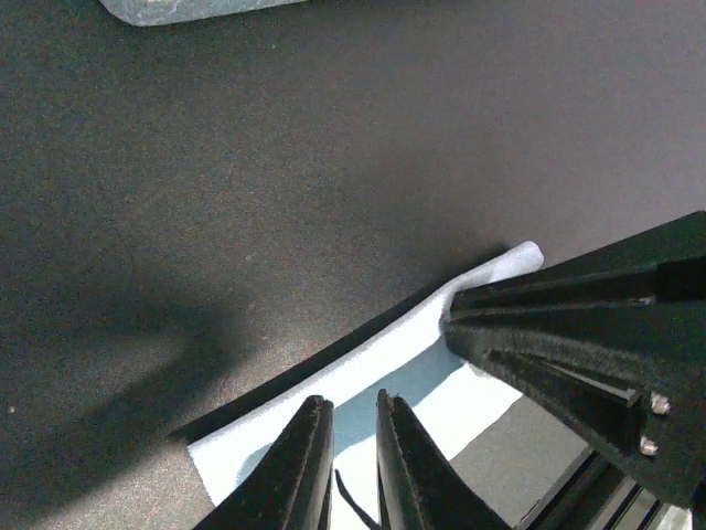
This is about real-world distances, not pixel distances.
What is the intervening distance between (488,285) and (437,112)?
0.204 ft

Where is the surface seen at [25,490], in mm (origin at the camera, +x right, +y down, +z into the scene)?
(-71, 48, 92)

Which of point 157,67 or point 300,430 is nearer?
point 300,430

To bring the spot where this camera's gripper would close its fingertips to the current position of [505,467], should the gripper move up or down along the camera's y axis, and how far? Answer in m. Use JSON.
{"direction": "down", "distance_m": 0.053}

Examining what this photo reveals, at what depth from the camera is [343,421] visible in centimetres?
13.3

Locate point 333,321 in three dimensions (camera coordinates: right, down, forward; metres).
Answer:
(-0.006, 0.016, 0.132)

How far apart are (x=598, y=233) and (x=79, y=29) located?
0.721 ft

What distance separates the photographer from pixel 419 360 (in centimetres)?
14.8

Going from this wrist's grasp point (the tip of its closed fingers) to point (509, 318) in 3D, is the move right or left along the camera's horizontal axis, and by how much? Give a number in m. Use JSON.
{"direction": "right", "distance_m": 0.045}

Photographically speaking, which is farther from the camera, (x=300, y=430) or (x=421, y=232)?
(x=421, y=232)

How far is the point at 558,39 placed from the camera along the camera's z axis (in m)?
0.18

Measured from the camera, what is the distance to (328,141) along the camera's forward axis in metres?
0.13

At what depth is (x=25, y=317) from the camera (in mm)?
90

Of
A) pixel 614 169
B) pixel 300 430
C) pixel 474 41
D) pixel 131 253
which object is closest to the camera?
pixel 300 430

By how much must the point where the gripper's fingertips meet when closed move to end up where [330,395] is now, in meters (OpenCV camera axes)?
(-0.008, 0.005, 0.034)

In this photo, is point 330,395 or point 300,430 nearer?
point 300,430

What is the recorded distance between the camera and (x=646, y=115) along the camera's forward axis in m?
0.23

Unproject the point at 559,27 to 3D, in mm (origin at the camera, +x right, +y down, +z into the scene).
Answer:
(89, -104, 184)

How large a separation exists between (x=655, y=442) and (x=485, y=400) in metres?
0.07

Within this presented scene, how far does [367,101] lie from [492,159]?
0.197 feet

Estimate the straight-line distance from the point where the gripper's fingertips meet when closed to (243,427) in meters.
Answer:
0.04

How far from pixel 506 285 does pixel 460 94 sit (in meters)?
0.07

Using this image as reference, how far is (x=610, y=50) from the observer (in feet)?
0.68

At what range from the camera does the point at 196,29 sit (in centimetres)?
10.5

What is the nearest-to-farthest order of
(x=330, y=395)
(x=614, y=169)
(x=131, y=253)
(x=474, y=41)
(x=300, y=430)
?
(x=300, y=430), (x=131, y=253), (x=330, y=395), (x=474, y=41), (x=614, y=169)

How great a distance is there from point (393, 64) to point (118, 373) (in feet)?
0.39

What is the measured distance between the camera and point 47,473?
9.4cm
